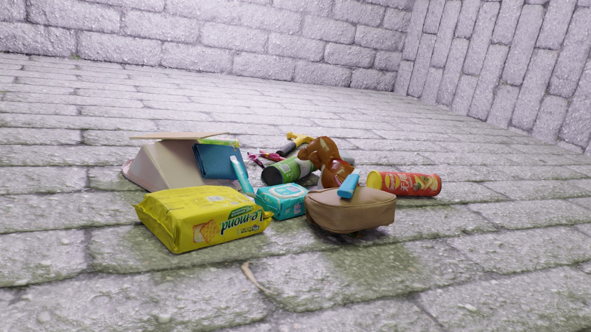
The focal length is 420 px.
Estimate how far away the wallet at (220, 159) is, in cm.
107.4
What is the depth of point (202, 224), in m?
0.82
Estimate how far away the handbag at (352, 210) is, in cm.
95.4
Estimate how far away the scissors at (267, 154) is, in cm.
131.5
